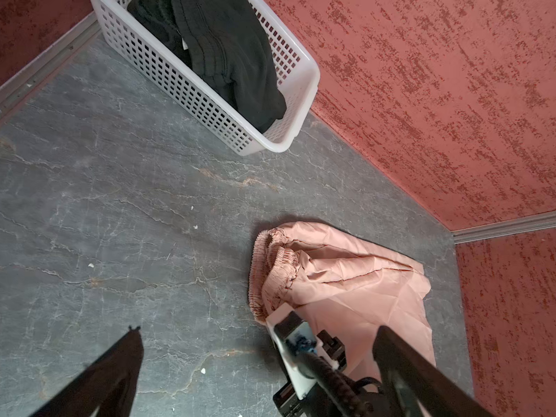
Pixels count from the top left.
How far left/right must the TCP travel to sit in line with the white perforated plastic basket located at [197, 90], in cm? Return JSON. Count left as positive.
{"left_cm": 8.2}
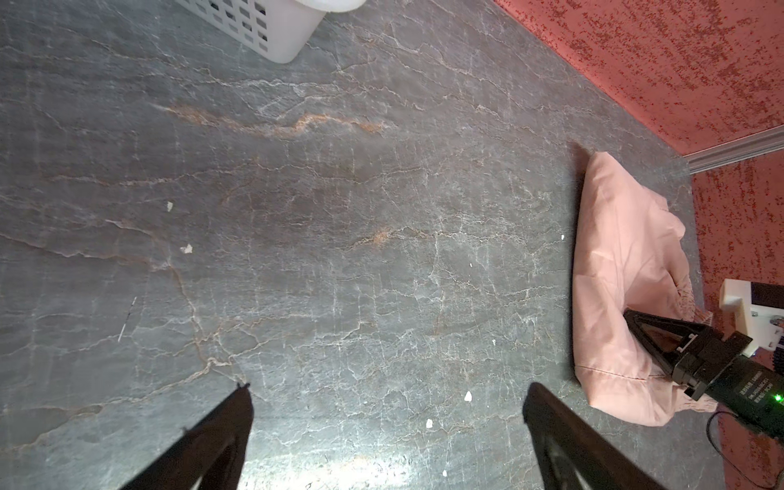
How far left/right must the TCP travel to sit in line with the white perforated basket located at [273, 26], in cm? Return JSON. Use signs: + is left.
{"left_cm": 7.2}
